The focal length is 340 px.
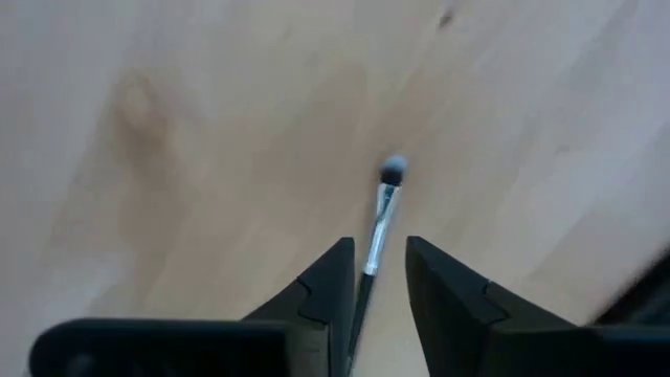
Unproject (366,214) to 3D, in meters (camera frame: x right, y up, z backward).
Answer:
(0.012, -0.009, -0.139)

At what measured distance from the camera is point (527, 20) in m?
0.119

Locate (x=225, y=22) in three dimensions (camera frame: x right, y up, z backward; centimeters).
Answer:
(-3.9, 5.8, -11.6)

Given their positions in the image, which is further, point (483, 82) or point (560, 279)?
point (560, 279)

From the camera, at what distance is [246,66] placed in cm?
12.0

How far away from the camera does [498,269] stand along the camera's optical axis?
148mm

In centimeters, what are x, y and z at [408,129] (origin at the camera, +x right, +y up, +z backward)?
(2.7, 2.4, -12.9)

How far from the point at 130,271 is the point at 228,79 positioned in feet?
0.299

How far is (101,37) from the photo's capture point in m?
0.116

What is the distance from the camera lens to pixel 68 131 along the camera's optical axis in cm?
12.4

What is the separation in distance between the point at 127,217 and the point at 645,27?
8.18 inches

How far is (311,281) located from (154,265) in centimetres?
10.0

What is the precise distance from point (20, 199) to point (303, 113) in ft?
0.380

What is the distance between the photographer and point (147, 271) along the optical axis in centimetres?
14.2

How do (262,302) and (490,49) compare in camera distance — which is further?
(262,302)

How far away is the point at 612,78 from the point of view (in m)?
0.126

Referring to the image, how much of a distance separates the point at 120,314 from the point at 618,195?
0.219m

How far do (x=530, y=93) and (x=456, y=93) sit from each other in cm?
2.8

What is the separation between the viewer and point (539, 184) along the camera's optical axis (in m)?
0.137

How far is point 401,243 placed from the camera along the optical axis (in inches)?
5.63
